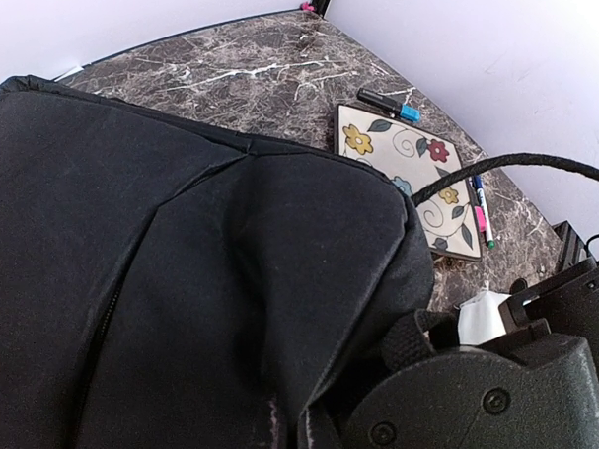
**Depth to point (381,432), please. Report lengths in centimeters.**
6.8

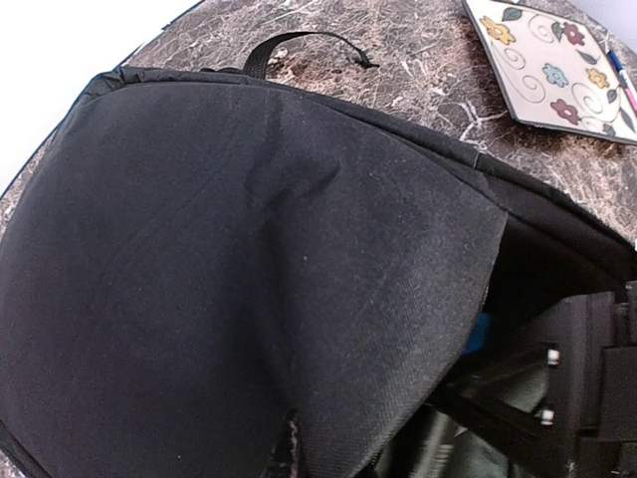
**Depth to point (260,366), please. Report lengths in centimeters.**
14.8

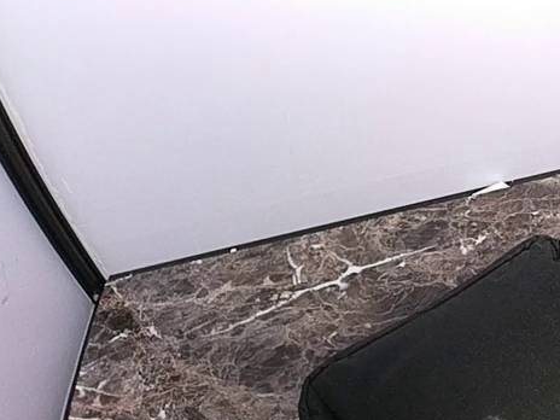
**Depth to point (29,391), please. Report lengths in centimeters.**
41.8

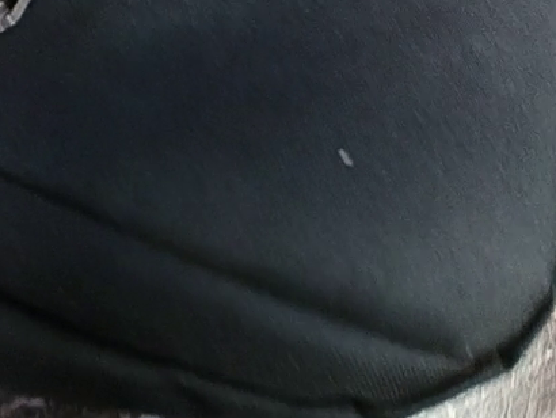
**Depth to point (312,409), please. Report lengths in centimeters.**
6.8

